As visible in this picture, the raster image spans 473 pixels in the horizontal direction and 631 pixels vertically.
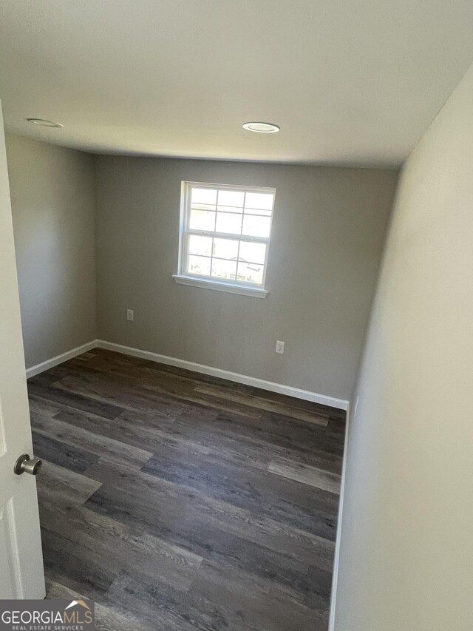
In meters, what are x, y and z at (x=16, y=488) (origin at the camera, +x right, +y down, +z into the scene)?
(-0.77, 0.60, 1.23)

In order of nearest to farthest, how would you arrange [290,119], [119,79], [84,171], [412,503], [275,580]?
1. [412,503]
2. [119,79]
3. [290,119]
4. [275,580]
5. [84,171]

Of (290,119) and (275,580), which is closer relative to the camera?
(290,119)

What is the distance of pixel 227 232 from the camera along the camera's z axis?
330cm

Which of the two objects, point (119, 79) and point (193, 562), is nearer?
point (119, 79)

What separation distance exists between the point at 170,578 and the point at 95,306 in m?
2.93

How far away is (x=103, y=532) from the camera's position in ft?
6.22

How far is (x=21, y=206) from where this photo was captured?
2.89 m

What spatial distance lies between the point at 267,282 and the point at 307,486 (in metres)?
1.70

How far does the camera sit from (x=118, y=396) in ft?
10.3

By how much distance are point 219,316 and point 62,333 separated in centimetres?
162

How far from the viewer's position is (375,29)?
693 millimetres

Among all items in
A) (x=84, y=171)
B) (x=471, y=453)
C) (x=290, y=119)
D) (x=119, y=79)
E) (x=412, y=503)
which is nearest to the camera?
(x=471, y=453)

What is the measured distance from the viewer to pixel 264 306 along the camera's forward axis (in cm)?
330

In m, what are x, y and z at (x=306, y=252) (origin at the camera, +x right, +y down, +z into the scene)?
(0.60, -0.54, 3.03)

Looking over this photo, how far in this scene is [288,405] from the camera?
327 centimetres

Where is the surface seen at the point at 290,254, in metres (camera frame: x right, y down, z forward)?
(0.47, -0.53, 3.09)

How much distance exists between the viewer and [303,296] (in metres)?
3.13

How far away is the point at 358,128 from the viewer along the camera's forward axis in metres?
1.47

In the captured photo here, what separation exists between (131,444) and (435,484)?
94.6 inches

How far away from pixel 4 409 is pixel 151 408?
77.2 inches

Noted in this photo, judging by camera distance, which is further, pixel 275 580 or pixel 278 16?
pixel 275 580

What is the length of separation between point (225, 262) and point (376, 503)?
2659 millimetres
